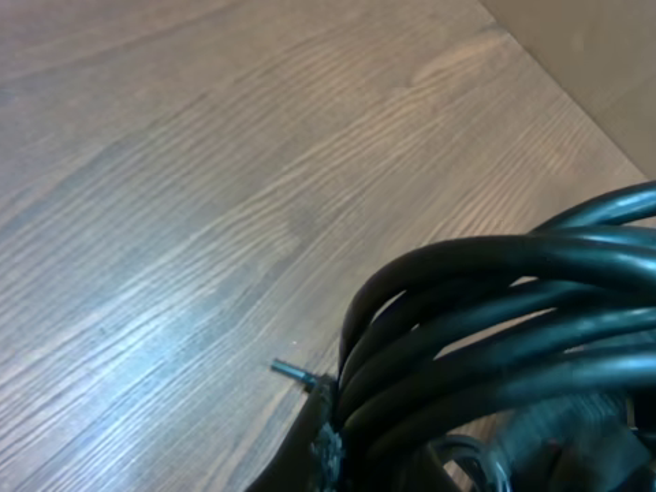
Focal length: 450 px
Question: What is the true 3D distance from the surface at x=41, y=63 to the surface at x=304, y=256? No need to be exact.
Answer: 31 centimeters

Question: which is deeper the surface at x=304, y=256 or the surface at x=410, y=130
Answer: The surface at x=410, y=130

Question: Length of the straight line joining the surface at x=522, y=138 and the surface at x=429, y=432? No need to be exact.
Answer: 65 centimeters

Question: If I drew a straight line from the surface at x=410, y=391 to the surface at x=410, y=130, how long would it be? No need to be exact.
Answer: 53 centimeters

